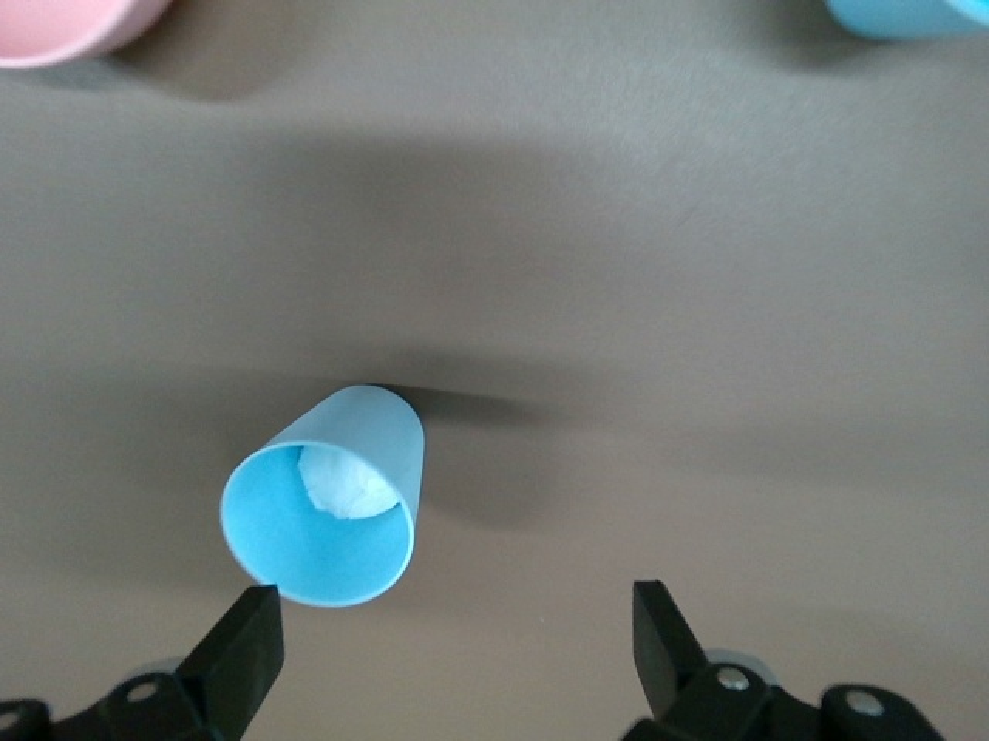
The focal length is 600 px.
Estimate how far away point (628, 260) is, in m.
0.267
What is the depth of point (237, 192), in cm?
27.0
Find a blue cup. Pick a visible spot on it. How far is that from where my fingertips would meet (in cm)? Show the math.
Where the fingertips would meet: at (459, 590), depth ≈ 16.4 cm
Blue cup: at (325, 559), depth ≈ 27.2 cm
Forward = object depth − fingertip depth = 27.2 − 16.4 = 10.8 cm
Right of the fingertips ≈ -6.8 cm
Down from the fingertips ≈ 2.5 cm
Total distance = √(forward² + right² + down²) = √(10.8² + (-6.8)² + 2.5²) = 13.0 cm
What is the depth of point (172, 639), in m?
0.376
